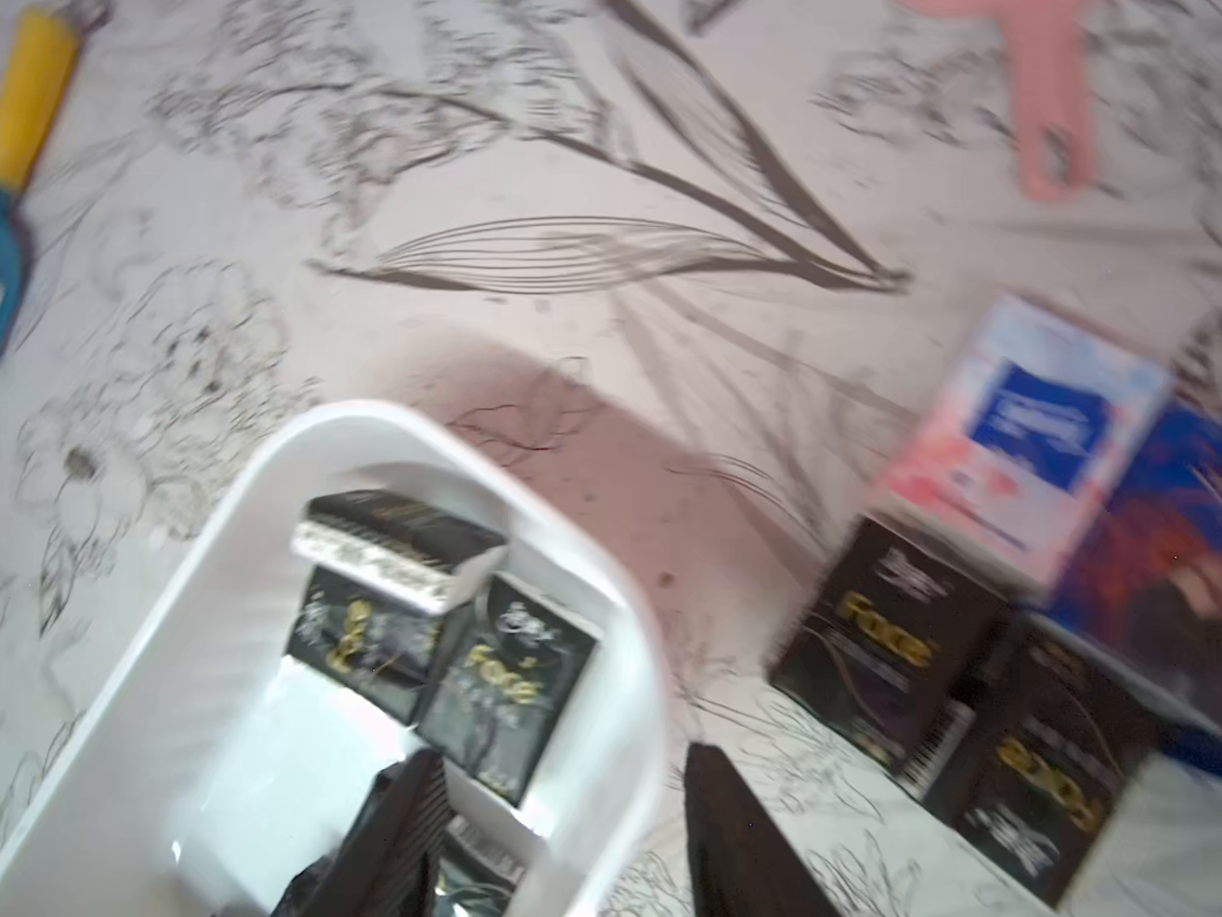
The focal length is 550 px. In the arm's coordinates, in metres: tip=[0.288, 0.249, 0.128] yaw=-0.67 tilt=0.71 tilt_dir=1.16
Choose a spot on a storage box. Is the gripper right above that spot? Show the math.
Storage box: at (391, 426)
Where the gripper would land: (637, 683)
Offset right in the picture ≈ -0.079 m
Offset up in the picture ≈ 0.083 m
Picture right, in the arm's axes = (cos(yaw), sin(yaw)) = (cos(-0.67), sin(-0.67)) = (0.784, -0.621)
Picture up, in the arm's axes = (-sin(yaw), cos(yaw)) = (0.621, 0.784)
Move = offset right * picture right + offset up * picture up = -0.079 * (0.784, -0.621) + 0.083 * (0.621, 0.784) = (-0.010, 0.114) m
Target = tip + move = (0.288, 0.249) + (-0.010, 0.114) = (0.278, 0.363) m
Distance to move = sqrt((-0.010)^2 + 0.114^2) = 0.114 m
Lined up (within 0.02 m)? 0.114 >= 0.02, so no
